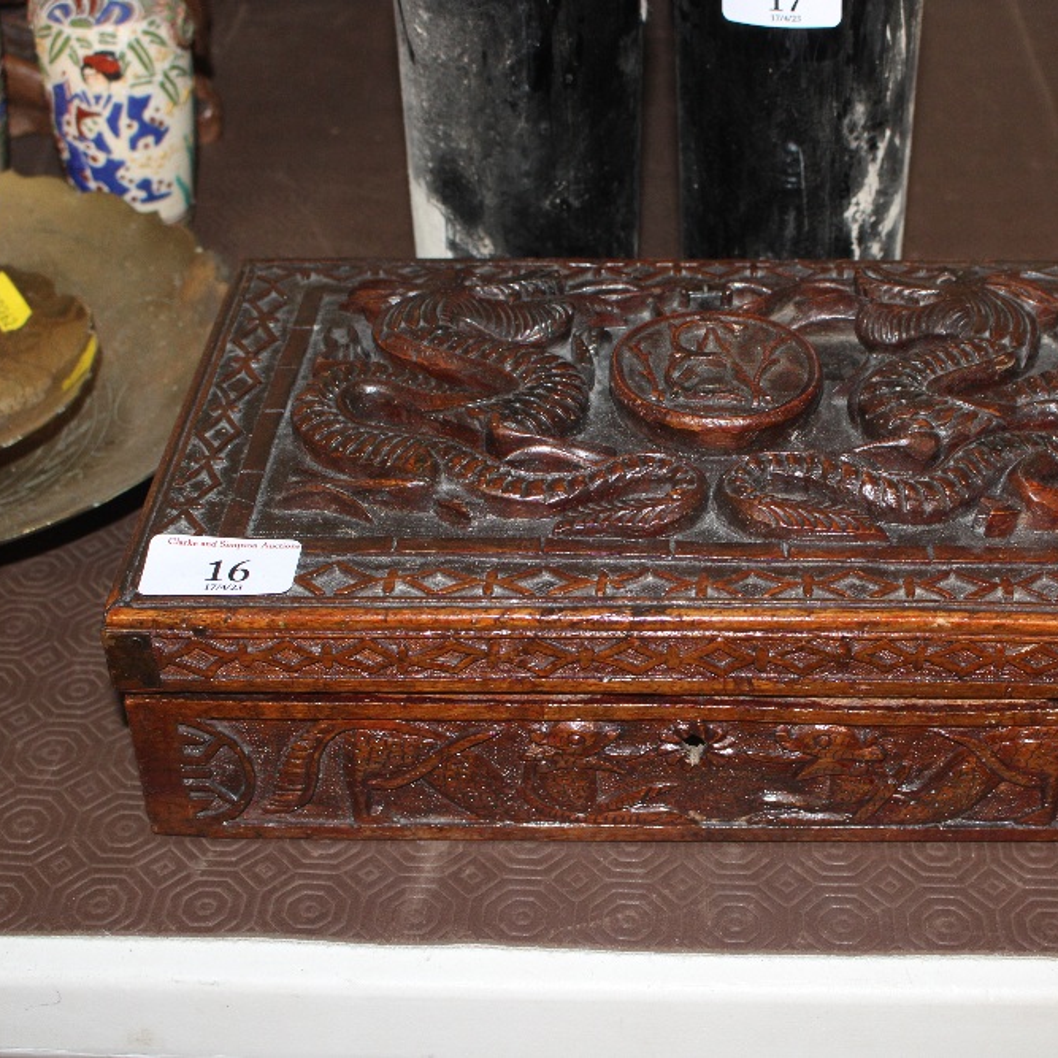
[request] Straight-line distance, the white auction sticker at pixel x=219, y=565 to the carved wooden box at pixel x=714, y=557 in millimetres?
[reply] 123 mm
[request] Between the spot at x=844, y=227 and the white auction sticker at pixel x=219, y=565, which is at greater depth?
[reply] the spot at x=844, y=227
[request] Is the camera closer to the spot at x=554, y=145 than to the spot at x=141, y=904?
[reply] no
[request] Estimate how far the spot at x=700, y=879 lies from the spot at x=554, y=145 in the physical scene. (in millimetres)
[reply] 250 mm
